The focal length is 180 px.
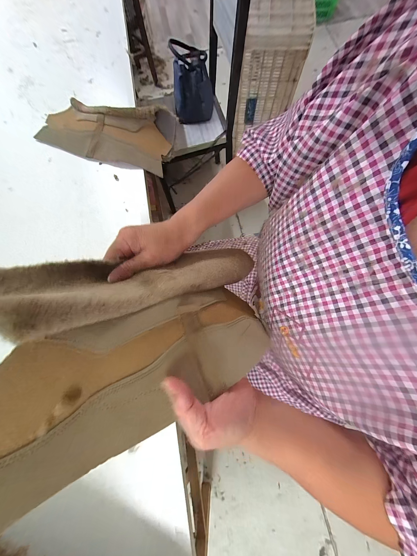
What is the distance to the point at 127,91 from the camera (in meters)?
0.632

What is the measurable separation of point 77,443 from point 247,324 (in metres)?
0.192

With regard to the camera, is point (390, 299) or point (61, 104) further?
point (61, 104)

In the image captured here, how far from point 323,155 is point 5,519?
0.394 meters

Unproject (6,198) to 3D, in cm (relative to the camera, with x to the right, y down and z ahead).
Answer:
(-47.4, -18.6, 42.3)

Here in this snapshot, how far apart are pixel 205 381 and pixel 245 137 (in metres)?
0.355

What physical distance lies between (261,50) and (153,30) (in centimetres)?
170.2

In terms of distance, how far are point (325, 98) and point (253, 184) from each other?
122 mm

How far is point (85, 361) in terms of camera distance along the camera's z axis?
156 millimetres

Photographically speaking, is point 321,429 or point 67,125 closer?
point 321,429

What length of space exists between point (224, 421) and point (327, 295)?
16.4 cm

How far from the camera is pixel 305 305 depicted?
0.693 ft

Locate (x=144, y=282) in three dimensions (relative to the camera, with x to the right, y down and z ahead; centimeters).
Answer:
(-7.6, 0.5, 21.4)

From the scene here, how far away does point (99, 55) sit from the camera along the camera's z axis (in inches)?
24.02

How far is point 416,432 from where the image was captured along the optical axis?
13.6cm

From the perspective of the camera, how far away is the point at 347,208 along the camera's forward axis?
0.551 feet

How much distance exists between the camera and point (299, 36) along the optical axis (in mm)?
767

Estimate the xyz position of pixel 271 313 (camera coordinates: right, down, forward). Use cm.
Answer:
(8.7, 4.9, 24.8)

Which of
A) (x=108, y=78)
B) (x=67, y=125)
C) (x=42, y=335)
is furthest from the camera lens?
(x=108, y=78)

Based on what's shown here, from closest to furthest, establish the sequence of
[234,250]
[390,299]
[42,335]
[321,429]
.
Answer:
[42,335]
[390,299]
[321,429]
[234,250]

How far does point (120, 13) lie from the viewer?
1.928ft

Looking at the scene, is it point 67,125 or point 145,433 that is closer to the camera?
point 145,433

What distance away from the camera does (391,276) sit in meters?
0.157
